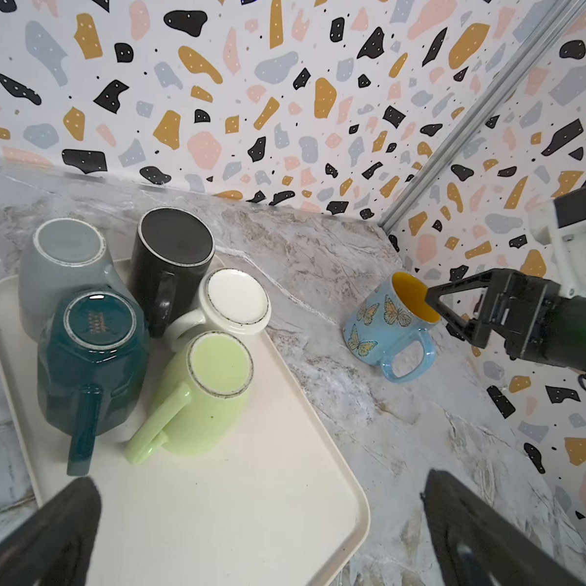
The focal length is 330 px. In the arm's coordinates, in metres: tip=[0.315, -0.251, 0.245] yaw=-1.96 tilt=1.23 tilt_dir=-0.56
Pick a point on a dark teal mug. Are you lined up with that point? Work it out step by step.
Dark teal mug: at (95, 338)
Spot straight below the gripper: (138, 567)
Gap right in the picture ≈ -0.071 m
Gap up in the picture ≈ 0.105 m
Picture right, in the arm's axes = (cos(yaw), sin(yaw)) = (cos(-1.96), sin(-1.96)) = (-0.379, -0.925)
Picture up, in the arm's axes = (-sin(yaw), cos(yaw)) = (0.925, -0.379)
Move = gap right × picture right + gap up × picture up = -0.071 × (-0.379, -0.925) + 0.105 × (0.925, -0.379) = (0.124, 0.026) m
New position = tip + move = (0.315, -0.251) + (0.124, 0.026) = (0.439, -0.225) m
Length of the move = √(0.124² + 0.026²) = 0.127 m
Lined up (within 0.02 m)? 0.127 ≥ 0.02, so no
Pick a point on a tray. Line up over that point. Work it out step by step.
Tray: at (255, 513)
Spot straight below the gripper: (138, 567)
Gap right in the picture ≈ 0.098 m
Gap up in the picture ≈ 0.041 m
Picture right, in the arm's axes = (cos(yaw), sin(yaw)) = (cos(-1.96), sin(-1.96)) = (-0.379, -0.925)
Picture up, in the arm's axes = (-sin(yaw), cos(yaw)) = (0.925, -0.379)
Move = gap right × picture right + gap up × picture up = 0.098 × (-0.379, -0.925) + 0.041 × (0.925, -0.379) = (0.001, -0.106) m
New position = tip + move = (0.315, -0.251) + (0.001, -0.106) = (0.316, -0.357) m
Length of the move = √(0.001² + (-0.106)²) = 0.106 m
Already lined up (within 0.02 m)? 0.106 ≥ 0.02, so no
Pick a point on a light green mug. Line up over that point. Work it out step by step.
Light green mug: at (199, 397)
Spot straight below the gripper: (138, 567)
Gap right in the picture ≈ 0.009 m
Gap up in the picture ≈ 0.090 m
Picture right, in the arm's axes = (cos(yaw), sin(yaw)) = (cos(-1.96), sin(-1.96)) = (-0.379, -0.925)
Picture up, in the arm's axes = (-sin(yaw), cos(yaw)) = (0.925, -0.379)
Move = gap right × picture right + gap up × picture up = 0.009 × (-0.379, -0.925) + 0.090 × (0.925, -0.379) = (0.080, -0.042) m
New position = tip + move = (0.315, -0.251) + (0.080, -0.042) = (0.395, -0.293) m
Length of the move = √(0.080² + (-0.042)²) = 0.090 m
Already lined up (within 0.02 m)? 0.090 ≥ 0.02, so no
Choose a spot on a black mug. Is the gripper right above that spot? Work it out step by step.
Black mug: at (174, 245)
Spot straight below the gripper: (138, 567)
Gap right in the picture ≈ -0.038 m (measured in the arm's xy plane; from this camera angle, the point appears right of the landing spot)
Gap up in the picture ≈ 0.228 m
Picture right, in the arm's axes = (cos(yaw), sin(yaw)) = (cos(-1.96), sin(-1.96)) = (-0.379, -0.925)
Picture up, in the arm's axes = (-sin(yaw), cos(yaw)) = (0.925, -0.379)
Move = gap right × picture right + gap up × picture up = -0.038 × (-0.379, -0.925) + 0.228 × (0.925, -0.379) = (0.225, -0.051) m
New position = tip + move = (0.315, -0.251) + (0.225, -0.051) = (0.540, -0.302) m
Length of the move = √(0.225² + (-0.051)²) = 0.231 m
Lined up (within 0.02 m)? 0.231 ≥ 0.02, so no
